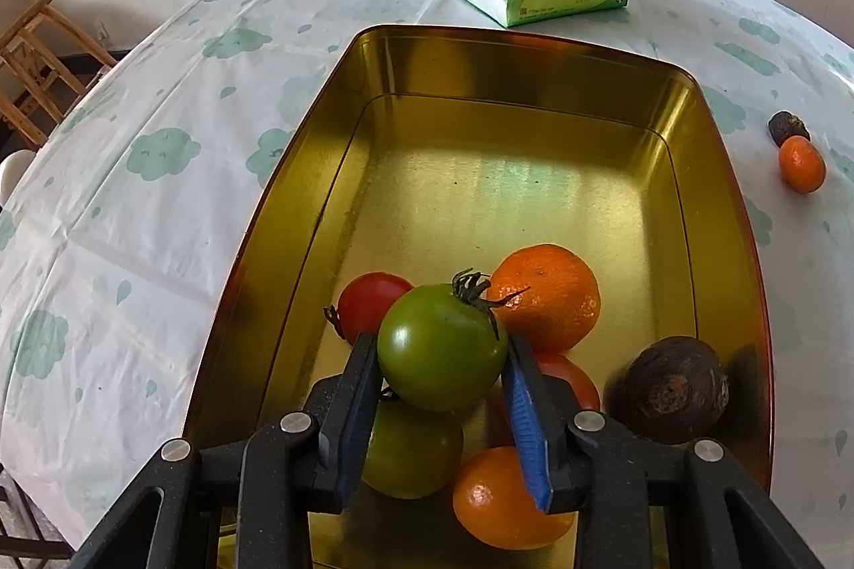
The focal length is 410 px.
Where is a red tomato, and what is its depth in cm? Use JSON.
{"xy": [361, 308], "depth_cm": 13.7}
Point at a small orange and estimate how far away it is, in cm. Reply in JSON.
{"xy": [558, 308], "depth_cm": 12.9}
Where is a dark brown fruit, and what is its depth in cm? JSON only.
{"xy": [672, 392], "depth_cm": 11.7}
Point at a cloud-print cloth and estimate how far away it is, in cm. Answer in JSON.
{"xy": [135, 278], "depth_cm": 17.2}
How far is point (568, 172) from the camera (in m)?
0.199
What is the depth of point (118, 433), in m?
0.130
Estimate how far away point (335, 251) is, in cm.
17.8
